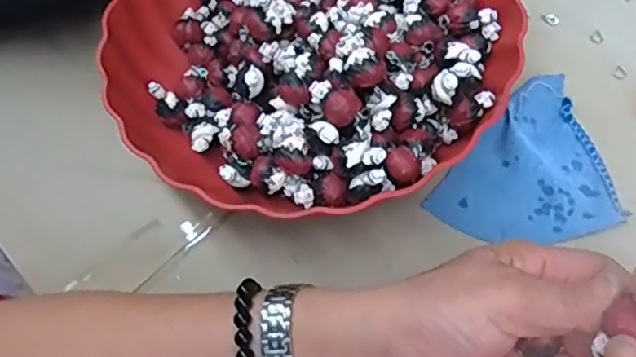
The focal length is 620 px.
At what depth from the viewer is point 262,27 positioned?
34.9 centimetres

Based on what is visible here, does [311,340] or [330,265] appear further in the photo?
[330,265]

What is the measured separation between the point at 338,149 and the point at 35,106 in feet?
0.71

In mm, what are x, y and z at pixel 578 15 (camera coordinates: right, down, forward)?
(176, -110, 398)

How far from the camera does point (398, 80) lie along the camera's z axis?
338 millimetres

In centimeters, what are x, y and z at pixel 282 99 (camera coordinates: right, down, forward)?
(-1.9, -4.4, 34.0)

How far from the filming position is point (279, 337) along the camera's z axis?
0.28 meters

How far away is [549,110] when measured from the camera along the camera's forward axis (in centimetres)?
36.6

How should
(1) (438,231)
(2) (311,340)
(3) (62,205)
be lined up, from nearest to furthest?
(2) (311,340), (1) (438,231), (3) (62,205)

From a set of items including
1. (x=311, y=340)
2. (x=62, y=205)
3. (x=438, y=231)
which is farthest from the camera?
(x=62, y=205)

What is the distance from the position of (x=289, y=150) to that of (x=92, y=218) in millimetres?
133

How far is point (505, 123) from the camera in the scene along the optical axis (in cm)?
36.2

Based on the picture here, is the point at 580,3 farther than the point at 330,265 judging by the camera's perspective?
Yes

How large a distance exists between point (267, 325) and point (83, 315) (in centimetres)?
9.3

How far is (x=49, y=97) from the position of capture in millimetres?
411

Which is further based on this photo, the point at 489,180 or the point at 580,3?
the point at 580,3

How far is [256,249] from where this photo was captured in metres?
0.36

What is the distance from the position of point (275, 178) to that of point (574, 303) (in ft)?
0.54

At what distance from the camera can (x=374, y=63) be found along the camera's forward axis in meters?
0.31

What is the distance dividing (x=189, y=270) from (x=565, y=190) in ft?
0.72

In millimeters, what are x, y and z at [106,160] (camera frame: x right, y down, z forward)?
(-128, -12, 388)

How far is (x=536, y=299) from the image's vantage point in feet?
0.85

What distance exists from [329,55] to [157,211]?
0.13 meters
